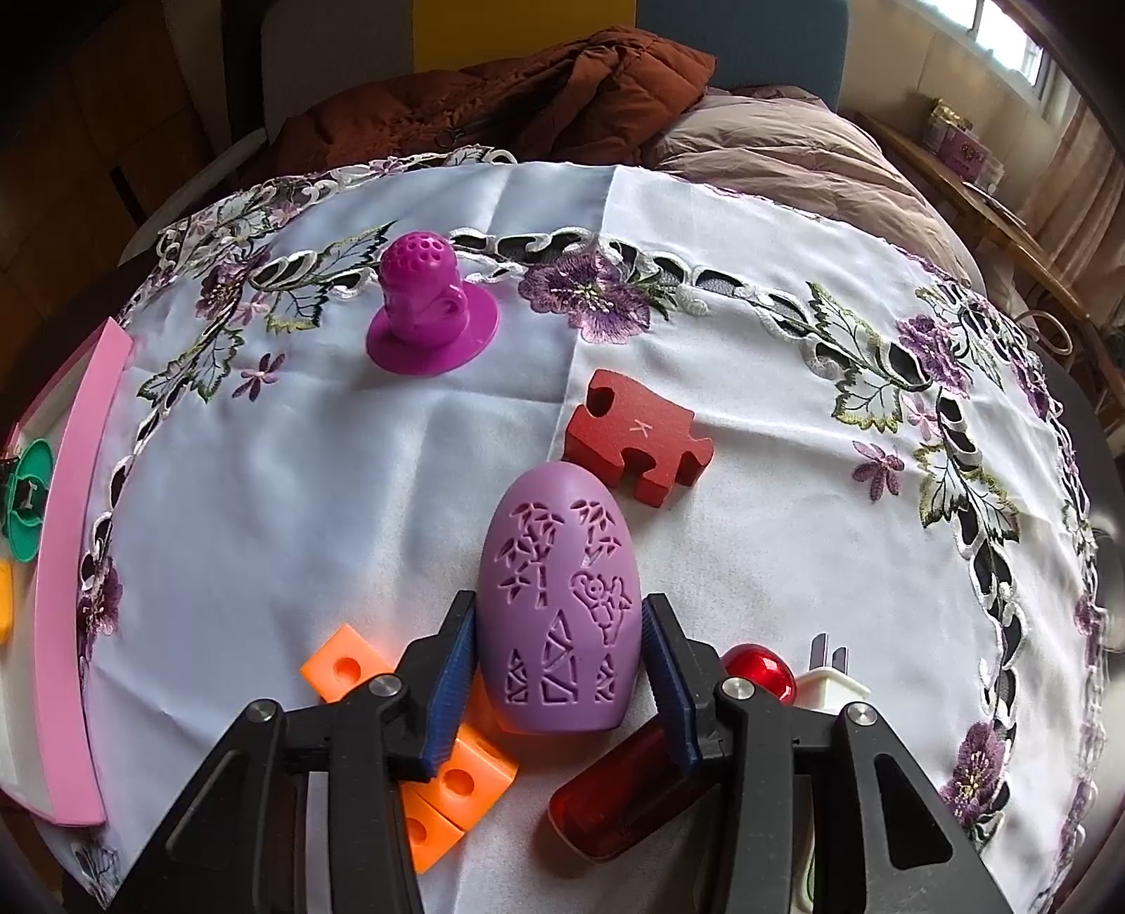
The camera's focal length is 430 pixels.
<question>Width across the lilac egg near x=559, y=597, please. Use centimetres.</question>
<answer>~4.1 cm</answer>
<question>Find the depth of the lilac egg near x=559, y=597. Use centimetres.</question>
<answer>~9.8 cm</answer>
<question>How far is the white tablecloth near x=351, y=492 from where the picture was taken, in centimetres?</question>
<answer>~13.4 cm</answer>
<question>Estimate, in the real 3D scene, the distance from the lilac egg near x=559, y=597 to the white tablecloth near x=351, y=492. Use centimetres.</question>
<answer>~8.3 cm</answer>
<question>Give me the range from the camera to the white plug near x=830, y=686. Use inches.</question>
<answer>~3.6 in</answer>
